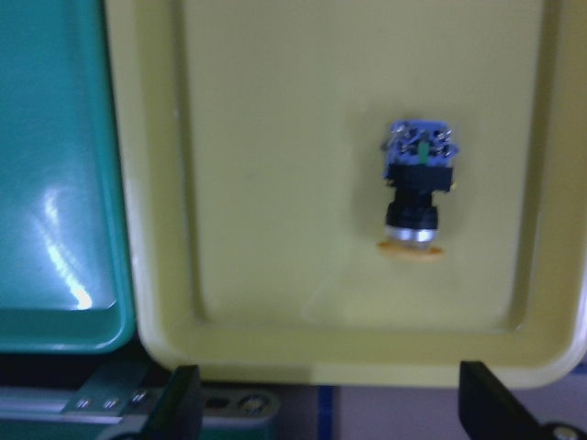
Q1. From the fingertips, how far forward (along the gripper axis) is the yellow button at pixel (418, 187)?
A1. 7.7 centimeters.

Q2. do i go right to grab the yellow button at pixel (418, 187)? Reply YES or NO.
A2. YES.

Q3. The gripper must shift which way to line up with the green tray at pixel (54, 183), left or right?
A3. Left.

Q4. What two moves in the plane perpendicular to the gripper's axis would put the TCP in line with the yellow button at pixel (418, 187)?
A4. Right 5.4 centimeters / up 6.7 centimeters.

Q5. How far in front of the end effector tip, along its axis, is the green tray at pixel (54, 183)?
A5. 11.1 centimeters.

